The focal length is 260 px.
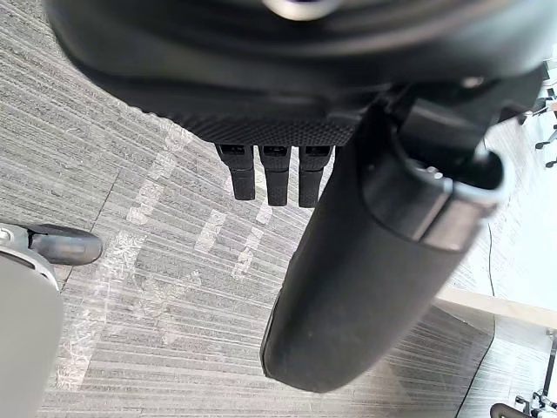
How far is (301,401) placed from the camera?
0.826 metres

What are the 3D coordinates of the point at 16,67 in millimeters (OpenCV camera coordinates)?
(-457, -254, 409)

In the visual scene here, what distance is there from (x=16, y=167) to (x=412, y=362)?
4.627 ft

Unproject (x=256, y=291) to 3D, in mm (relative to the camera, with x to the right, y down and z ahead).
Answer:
(-100, 194, 721)

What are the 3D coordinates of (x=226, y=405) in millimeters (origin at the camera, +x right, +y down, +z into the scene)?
(-175, 487, 686)

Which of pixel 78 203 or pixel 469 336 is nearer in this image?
pixel 78 203

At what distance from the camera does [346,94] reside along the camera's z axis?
0.047 metres

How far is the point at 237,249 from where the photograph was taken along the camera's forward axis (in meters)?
0.684

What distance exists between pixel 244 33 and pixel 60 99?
1.996 feet

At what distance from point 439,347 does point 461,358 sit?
264 millimetres

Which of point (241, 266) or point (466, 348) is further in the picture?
point (466, 348)

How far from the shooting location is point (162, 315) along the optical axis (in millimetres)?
590

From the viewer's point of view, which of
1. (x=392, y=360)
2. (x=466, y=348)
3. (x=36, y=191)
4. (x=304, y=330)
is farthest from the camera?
(x=466, y=348)

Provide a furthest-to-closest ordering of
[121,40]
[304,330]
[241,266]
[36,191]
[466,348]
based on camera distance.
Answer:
[466,348], [241,266], [36,191], [304,330], [121,40]

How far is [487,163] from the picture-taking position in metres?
0.050

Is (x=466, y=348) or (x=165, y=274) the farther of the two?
(x=466, y=348)

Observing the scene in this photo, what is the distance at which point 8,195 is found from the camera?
42.3 cm

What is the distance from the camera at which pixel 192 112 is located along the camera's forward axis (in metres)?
0.056

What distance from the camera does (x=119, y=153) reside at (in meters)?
0.521

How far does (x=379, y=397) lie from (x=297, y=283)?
4.027 feet

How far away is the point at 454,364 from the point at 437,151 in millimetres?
1697

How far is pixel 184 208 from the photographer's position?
60.3 cm

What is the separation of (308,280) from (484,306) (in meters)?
1.084
